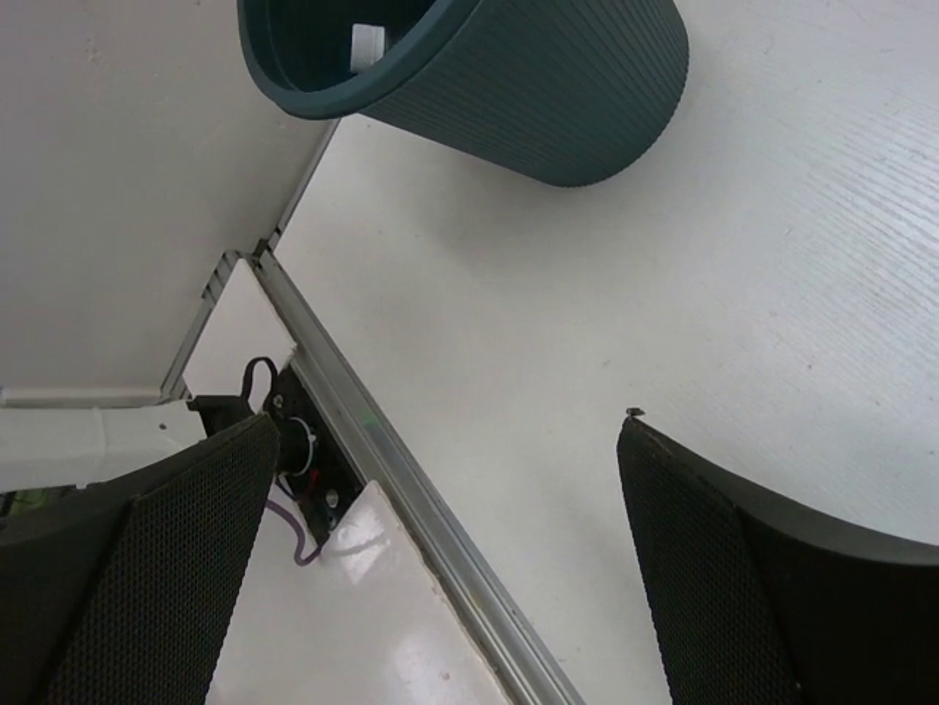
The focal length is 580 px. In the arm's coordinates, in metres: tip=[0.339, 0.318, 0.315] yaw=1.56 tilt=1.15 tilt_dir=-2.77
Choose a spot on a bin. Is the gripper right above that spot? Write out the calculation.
Bin: pixel (558, 88)
Spot straight below the gripper: (743, 432)
Offset right in the picture ≈ -0.055 m
Offset up in the picture ≈ 0.192 m
Picture right, in the arm's axes = (cos(yaw), sin(yaw)) = (cos(1.56), sin(1.56)) = (0.011, 1.000)
Picture up, in the arm's axes = (-sin(yaw), cos(yaw)) = (-1.000, 0.011)
Move = offset right × picture right + offset up × picture up = -0.055 × (0.011, 1.000) + 0.192 × (-1.000, 0.011) = (-0.193, -0.053) m
New position = tip + move = (0.339, 0.318) + (-0.193, -0.053) = (0.146, 0.265) m
Distance to move = √((-0.193)² + (-0.053)²) = 0.200 m
Lined up (within 0.02 m)? 0.200 ≥ 0.02, so no
